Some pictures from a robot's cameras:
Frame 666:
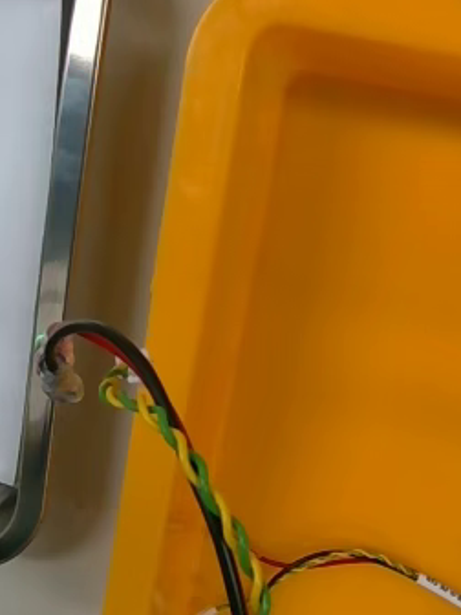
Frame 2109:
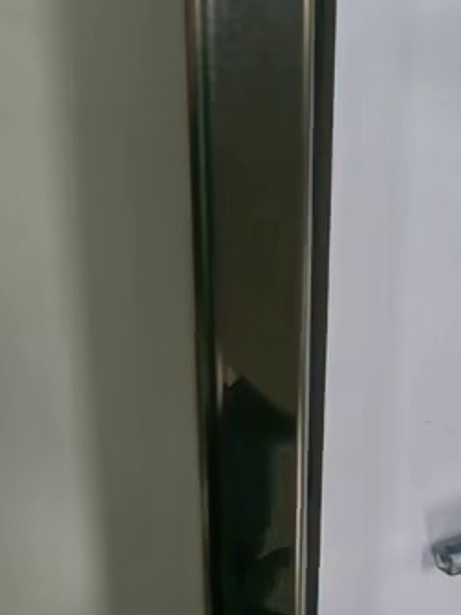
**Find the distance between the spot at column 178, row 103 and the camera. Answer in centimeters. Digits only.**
12.2

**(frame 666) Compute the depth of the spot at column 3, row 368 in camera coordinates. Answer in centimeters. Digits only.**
29.6

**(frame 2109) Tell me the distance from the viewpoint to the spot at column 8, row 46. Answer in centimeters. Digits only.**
11.3

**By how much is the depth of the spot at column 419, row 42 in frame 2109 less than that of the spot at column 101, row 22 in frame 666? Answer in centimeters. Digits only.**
10.3

